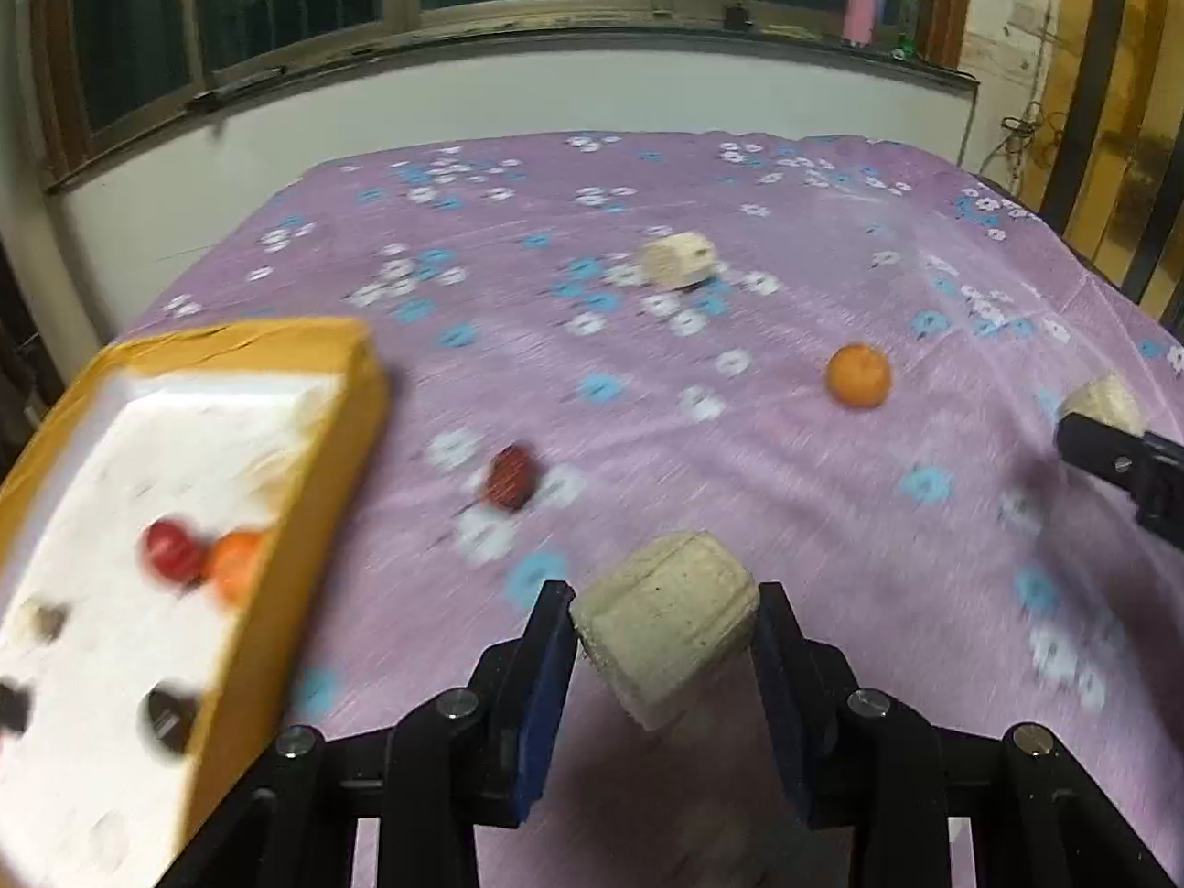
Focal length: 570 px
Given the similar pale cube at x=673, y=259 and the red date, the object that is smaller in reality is the red date.
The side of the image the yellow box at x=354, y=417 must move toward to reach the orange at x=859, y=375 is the right.
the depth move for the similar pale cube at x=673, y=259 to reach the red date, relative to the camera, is closer
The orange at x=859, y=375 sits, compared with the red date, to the right in the photo.
